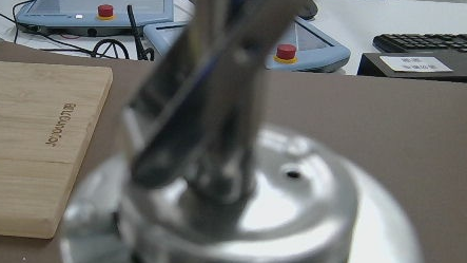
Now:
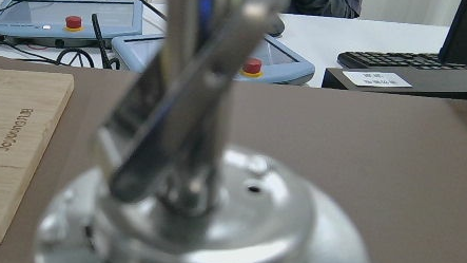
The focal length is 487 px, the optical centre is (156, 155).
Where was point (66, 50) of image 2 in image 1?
[101, 40]
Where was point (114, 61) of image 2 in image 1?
[149, 52]
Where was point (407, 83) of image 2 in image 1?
[447, 68]
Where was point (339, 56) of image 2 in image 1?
[375, 39]
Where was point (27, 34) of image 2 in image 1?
[61, 24]
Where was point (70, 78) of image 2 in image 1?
[108, 72]
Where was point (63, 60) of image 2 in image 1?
[99, 51]
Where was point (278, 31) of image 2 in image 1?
[311, 13]
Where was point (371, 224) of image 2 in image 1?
[414, 216]
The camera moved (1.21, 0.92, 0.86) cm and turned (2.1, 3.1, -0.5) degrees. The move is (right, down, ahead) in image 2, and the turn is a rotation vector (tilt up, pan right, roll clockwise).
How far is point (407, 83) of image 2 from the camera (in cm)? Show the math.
Match in image 1: (447, 68)
Lens distortion: small
Without the rotation = (447, 68) rotated by (-2.1, -3.1, 0.5) degrees = (411, 91)
Parallax in y = 91 − 83 = 8 px, too small to triangulate
Depth ≈ 66.8 cm
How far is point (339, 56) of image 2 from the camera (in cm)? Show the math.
Match in image 1: (375, 39)
Lens distortion: small
Without the rotation = (375, 39) rotated by (-2.1, -3.1, 0.5) degrees = (343, 62)
Parallax in y = 62 − 56 = 6 px, too small to triangulate
Depth ≈ 91.0 cm
